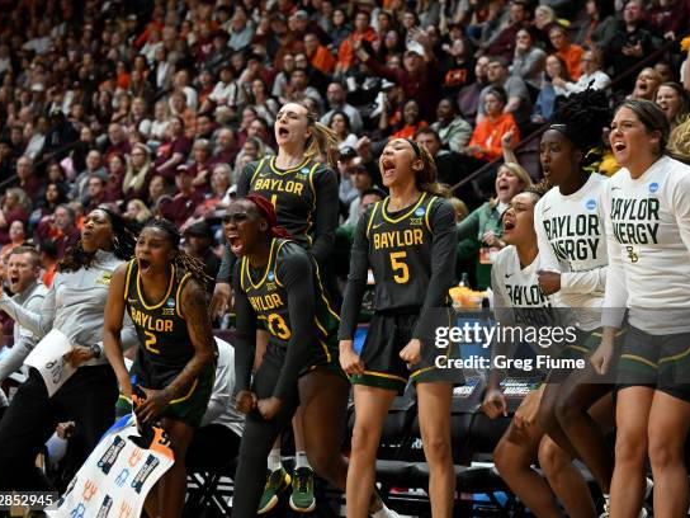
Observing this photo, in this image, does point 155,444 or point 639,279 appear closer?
point 639,279

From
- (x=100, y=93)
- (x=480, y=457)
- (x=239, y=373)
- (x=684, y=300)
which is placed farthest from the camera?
(x=100, y=93)

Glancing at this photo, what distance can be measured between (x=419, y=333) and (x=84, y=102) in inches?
505

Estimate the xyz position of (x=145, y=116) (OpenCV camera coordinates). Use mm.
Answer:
(-2764, -1974, 15232)

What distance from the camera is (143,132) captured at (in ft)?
48.4

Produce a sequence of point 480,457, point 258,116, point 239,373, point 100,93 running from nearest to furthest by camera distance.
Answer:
point 239,373 < point 480,457 < point 258,116 < point 100,93

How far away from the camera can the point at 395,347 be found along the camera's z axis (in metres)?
5.01

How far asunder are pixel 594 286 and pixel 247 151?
6.51 m

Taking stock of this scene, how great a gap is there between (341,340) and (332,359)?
1.09 ft

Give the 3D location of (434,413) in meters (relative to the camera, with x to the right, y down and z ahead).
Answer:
(0.40, 0.68, 4.86)

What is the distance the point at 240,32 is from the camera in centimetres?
1574

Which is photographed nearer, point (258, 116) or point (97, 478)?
point (97, 478)

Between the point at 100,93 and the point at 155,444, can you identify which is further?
the point at 100,93

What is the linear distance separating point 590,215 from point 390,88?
22.7ft

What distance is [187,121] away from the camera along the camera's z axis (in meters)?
14.2

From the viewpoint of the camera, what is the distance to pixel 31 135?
54.5 feet

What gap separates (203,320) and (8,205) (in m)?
8.97

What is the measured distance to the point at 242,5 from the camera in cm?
1641

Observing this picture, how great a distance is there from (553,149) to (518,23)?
21.6 ft

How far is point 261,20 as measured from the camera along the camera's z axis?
15.2 m

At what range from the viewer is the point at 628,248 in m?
4.46

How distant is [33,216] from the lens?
13612mm

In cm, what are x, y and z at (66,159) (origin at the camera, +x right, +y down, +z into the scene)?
(-386, -138, 1528)
